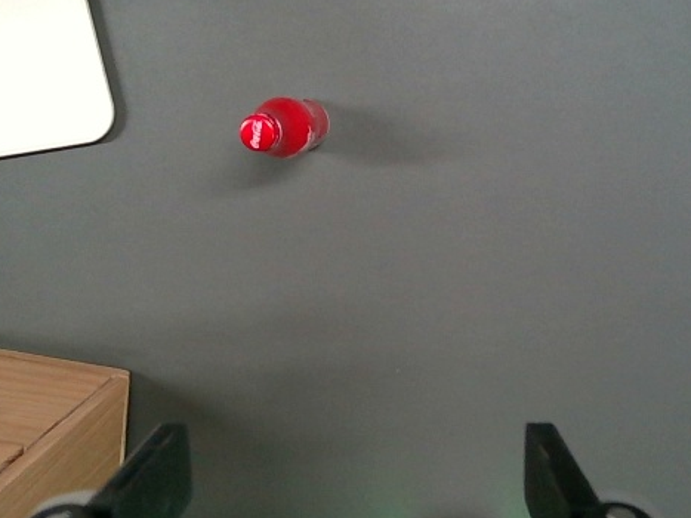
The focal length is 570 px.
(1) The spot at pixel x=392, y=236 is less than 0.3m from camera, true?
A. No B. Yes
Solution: A.
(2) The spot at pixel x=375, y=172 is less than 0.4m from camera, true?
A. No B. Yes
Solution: A.
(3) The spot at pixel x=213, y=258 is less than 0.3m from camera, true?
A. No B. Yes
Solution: A.
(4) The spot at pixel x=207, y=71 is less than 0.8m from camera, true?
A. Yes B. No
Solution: A.
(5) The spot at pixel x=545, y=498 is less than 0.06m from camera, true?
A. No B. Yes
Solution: A.
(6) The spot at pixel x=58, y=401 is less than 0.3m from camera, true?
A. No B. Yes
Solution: A.
